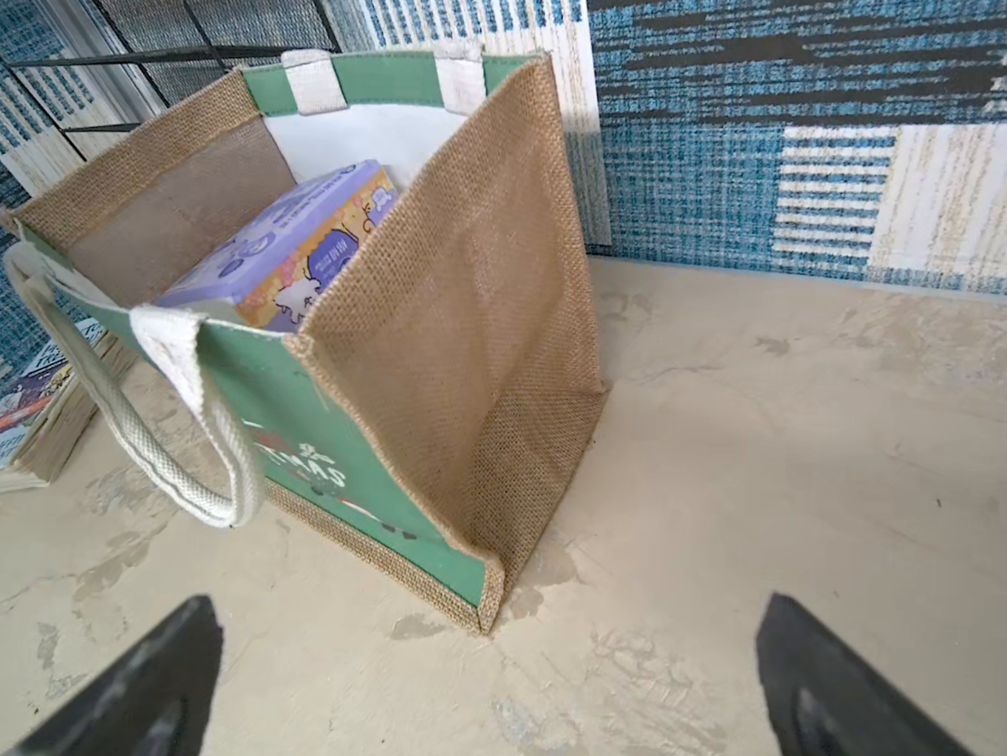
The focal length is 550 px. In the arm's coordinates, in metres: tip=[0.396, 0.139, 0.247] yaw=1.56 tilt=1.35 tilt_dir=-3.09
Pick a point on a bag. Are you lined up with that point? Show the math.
Bag: pixel (409, 420)
Spot straight below the gripper: below the image
Error right in the image ≈ -0.054 m
Error up in the image ≈ 0.113 m
Image right, in the arm's axes = (cos(yaw), sin(yaw)) = (cos(1.56), sin(1.56)) = (0.011, 1.000)
Image up, in the arm's axes = (-sin(yaw), cos(yaw)) = (-1.000, 0.011)
Move = error right * image right + error up * image up = -0.054 * (0.011, 1.000) + 0.113 * (-1.000, 0.011) = (-0.114, -0.053) m
Goal = tip + move = (0.396, 0.139) + (-0.114, -0.053) = (0.282, 0.086) m
Distance to move = sqrt((-0.114)^2 + (-0.053)^2) = 0.126 m
Lined up (within 0.02 m)? 0.126 >= 0.02, so no
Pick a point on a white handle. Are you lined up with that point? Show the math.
White handle: pixel (170, 332)
Spot straight below the gripper: below the image
Error right in the image ≈ -0.113 m
Error up in the image ≈ 0.101 m
Image right, in the arm's axes = (cos(yaw), sin(yaw)) = (cos(1.56), sin(1.56)) = (0.011, 1.000)
Image up, in the arm's axes = (-sin(yaw), cos(yaw)) = (-1.000, 0.011)
Move = error right * image right + error up * image up = -0.113 * (0.011, 1.000) + 0.101 * (-1.000, 0.011) = (-0.102, -0.112) m
Goal = tip + move = (0.396, 0.139) + (-0.102, -0.112) = (0.294, 0.027) m
Distance to move = sqrt((-0.102)^2 + (-0.112)^2) = 0.151 m
Lined up (within 0.02 m)? 0.151 >= 0.02, so no
